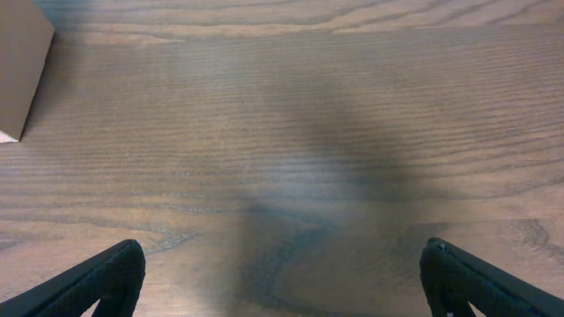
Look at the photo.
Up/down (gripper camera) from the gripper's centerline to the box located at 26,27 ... up
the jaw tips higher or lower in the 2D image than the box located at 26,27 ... lower
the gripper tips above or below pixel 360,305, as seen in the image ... above
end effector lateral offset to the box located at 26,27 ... 220 mm left
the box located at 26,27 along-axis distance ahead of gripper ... 197 mm
